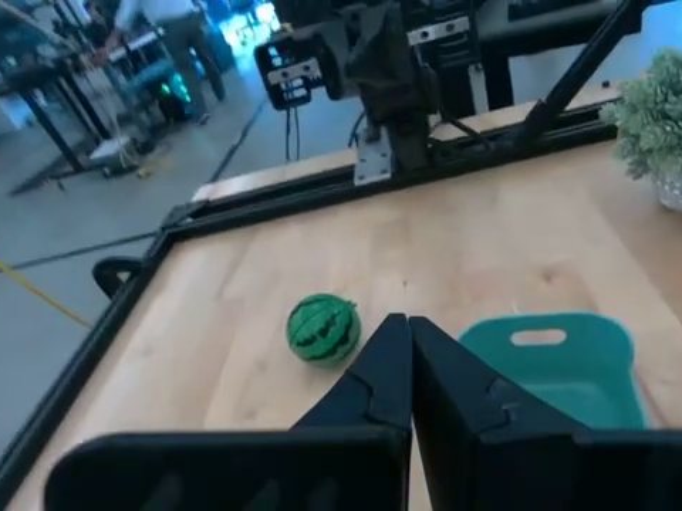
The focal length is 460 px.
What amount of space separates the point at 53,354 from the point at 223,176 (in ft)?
5.057

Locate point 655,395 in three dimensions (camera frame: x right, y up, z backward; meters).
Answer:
(0.200, -0.089, -0.277)

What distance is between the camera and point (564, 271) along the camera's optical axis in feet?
1.272

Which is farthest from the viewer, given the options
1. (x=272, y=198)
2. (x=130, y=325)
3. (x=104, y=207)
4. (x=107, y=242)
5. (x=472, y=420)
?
(x=104, y=207)

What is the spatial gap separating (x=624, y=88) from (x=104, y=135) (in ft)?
15.898

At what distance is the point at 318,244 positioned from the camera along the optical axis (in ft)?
1.806

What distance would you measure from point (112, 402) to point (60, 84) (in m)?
4.441

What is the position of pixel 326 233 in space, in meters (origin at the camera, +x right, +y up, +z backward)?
(-0.017, 0.027, -0.567)

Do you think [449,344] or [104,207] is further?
[104,207]

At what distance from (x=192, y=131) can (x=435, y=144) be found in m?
4.251

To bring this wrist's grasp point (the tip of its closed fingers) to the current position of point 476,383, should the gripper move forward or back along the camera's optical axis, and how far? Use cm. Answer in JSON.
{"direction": "back", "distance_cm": 3.9}

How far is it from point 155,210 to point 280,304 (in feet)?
9.639

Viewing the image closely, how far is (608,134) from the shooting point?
0.533 m

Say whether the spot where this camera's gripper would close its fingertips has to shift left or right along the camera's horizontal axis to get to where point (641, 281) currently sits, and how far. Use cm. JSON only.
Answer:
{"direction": "right", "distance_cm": 22.4}

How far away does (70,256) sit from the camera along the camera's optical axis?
116.97 inches

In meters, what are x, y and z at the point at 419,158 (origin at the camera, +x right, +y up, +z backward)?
(0.101, 0.124, -0.582)

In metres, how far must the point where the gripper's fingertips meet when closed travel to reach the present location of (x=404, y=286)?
0.337

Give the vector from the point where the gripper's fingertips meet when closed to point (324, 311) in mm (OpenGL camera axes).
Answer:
(-29, -24, -253)

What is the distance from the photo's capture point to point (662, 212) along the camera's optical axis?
40.7 centimetres

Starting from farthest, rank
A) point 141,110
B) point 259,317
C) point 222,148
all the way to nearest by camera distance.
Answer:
1. point 141,110
2. point 222,148
3. point 259,317

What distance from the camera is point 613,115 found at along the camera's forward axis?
389mm

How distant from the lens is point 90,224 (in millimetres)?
3298

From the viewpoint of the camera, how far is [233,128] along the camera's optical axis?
13.473 ft

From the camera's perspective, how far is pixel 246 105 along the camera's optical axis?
177.81 inches

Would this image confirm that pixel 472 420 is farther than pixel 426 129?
No

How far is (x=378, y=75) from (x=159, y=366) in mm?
340

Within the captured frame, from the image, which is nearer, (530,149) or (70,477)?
(70,477)
